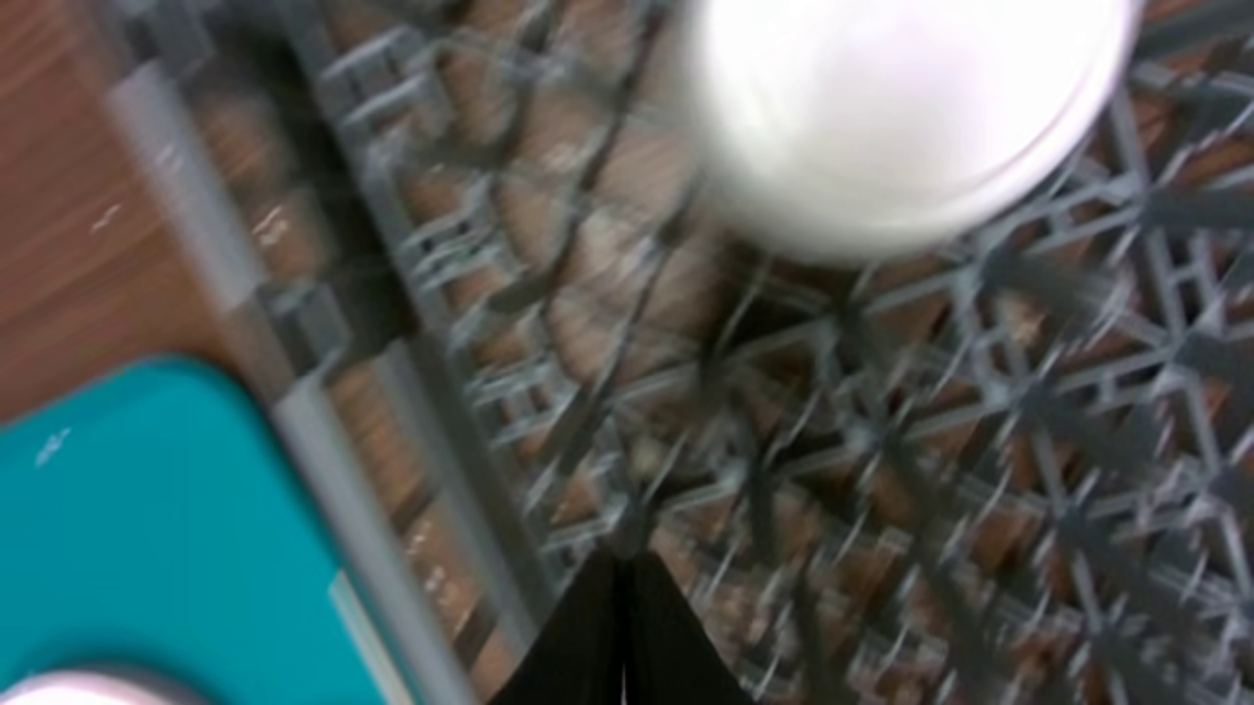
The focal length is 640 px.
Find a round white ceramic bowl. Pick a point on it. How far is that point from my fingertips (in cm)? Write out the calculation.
Where the fingertips would meet: pixel (619, 583), depth ≈ 9.5 cm
Round white ceramic bowl: pixel (890, 110), depth ≈ 14.7 cm
Ahead = object depth − fingertip depth = 14.7 − 9.5 = 5.2 cm
Right of the fingertips ≈ 6.3 cm
Down from the fingertips ≈ -9.1 cm
Total distance = √(ahead² + right² + down²) = √(5.2² + 6.3² + (-9.1)²) = 12.2 cm
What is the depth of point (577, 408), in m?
0.268
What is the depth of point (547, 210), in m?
0.257
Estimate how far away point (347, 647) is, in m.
0.332
